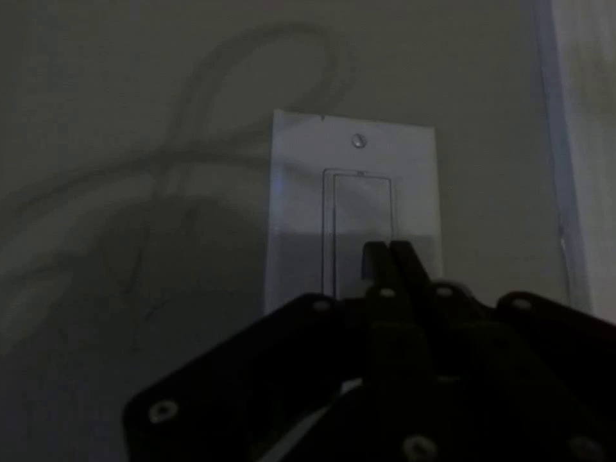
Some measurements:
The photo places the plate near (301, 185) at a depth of 212 mm.
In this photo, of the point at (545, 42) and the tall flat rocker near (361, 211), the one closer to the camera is the tall flat rocker near (361, 211).
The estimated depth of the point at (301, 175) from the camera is 213 mm.
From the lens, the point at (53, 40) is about 207 mm away.
